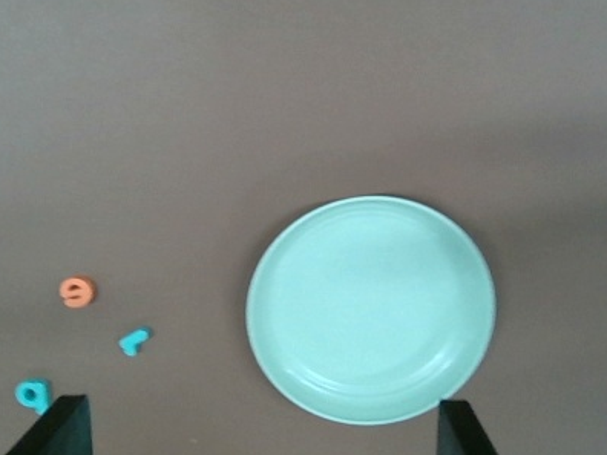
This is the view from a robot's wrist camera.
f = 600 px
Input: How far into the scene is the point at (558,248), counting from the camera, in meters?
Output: 0.491
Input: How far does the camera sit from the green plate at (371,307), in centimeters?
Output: 50.2
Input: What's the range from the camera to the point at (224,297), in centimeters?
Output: 50.4
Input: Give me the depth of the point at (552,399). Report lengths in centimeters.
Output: 52.8
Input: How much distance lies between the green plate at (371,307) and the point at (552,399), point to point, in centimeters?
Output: 18.6
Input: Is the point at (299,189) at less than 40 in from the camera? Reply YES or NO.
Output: YES
